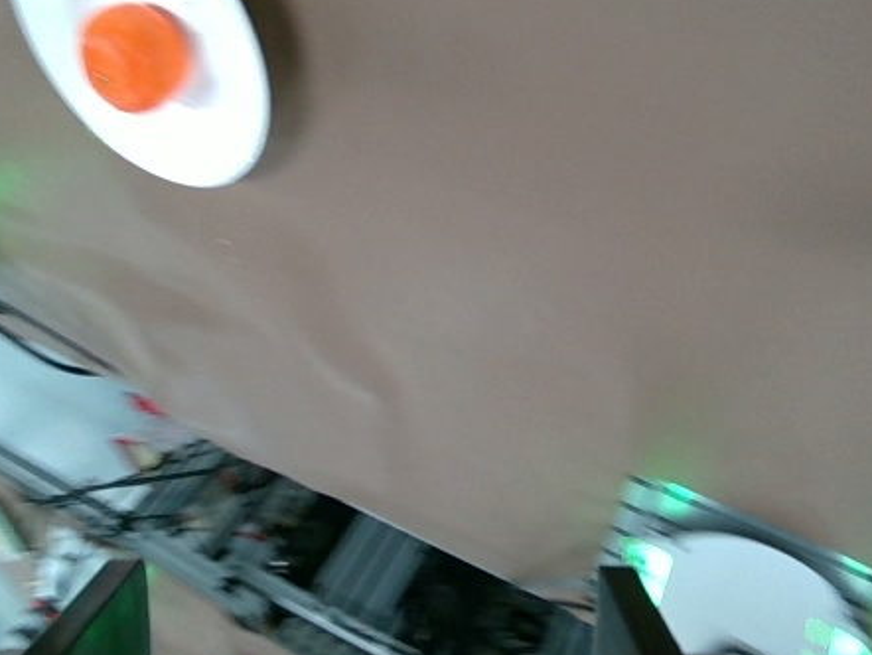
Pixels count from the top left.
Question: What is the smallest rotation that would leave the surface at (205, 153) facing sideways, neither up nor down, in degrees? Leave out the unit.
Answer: 66

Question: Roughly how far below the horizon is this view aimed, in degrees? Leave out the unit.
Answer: 39

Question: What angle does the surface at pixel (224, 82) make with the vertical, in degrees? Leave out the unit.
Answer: 81

